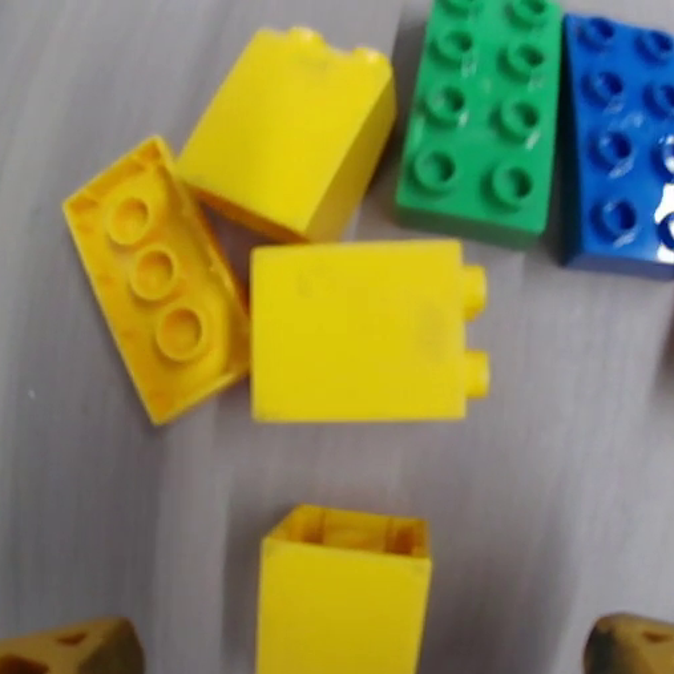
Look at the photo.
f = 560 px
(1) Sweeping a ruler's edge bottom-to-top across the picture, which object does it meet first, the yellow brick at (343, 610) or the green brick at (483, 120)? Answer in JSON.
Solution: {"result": "the yellow brick"}
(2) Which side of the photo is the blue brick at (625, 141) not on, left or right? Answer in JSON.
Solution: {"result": "left"}
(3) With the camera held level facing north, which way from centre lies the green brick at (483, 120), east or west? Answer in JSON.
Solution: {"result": "east"}
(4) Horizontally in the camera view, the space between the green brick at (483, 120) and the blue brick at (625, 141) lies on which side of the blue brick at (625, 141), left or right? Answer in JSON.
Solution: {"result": "left"}
